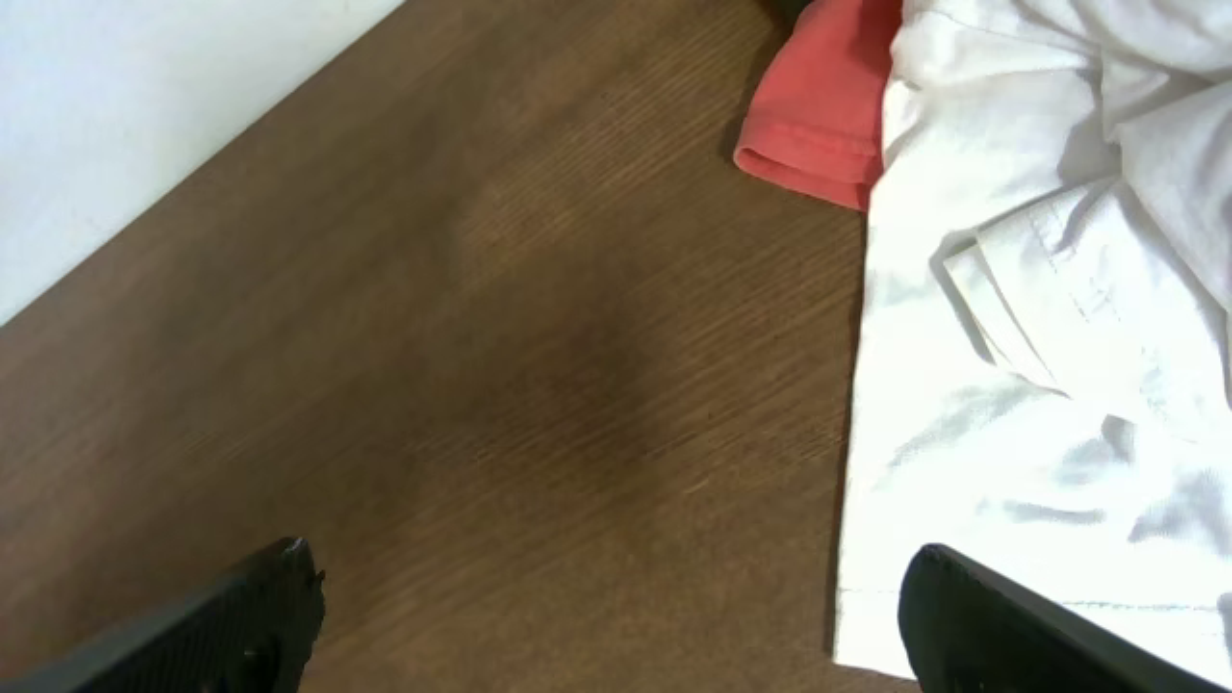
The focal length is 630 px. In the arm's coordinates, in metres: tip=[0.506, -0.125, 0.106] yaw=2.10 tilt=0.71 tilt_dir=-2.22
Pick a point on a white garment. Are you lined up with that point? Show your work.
White garment: at (1050, 270)
Spot straight below the gripper: (721, 527)
Offset right in the image ≈ 0.093 m
Offset up in the image ≈ 0.070 m
Image right, in the arm's axes = (cos(yaw), sin(yaw)) = (cos(2.10), sin(2.10)) = (-0.505, 0.863)
Image up, in the arm's axes = (-sin(yaw), cos(yaw)) = (-0.863, -0.505)
Move = offset right · image right + offset up · image up = 0.093 · (-0.505, 0.863) + 0.070 · (-0.863, -0.505) = (-0.107, 0.045) m
Goal = tip + move = (0.506, -0.125) + (-0.107, 0.045) = (0.399, -0.080) m
Length of the move = √((-0.107)² + 0.045²) = 0.116 m
Lined up (within 0.02 m)? 0.116 ≥ 0.02, so no
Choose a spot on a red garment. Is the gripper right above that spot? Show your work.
Red garment: at (811, 135)
Spot straight below the gripper: (721, 527)
Offset right in the image ≈ 0.035 m
Offset up in the image ≈ 0.125 m
Image right, in the arm's axes = (cos(yaw), sin(yaw)) = (cos(2.10), sin(2.10)) = (-0.505, 0.863)
Image up, in the arm's axes = (-sin(yaw), cos(yaw)) = (-0.863, -0.505)
Move = offset right · image right + offset up · image up = 0.035 · (-0.505, 0.863) + 0.125 · (-0.863, -0.505) = (-0.126, -0.033) m
Goal = tip + move = (0.506, -0.125) + (-0.126, -0.033) = (0.380, -0.158) m
Length of the move = √((-0.126)² + (-0.033)²) = 0.130 m
Lined up (within 0.02 m)? 0.130 ≥ 0.02, so no
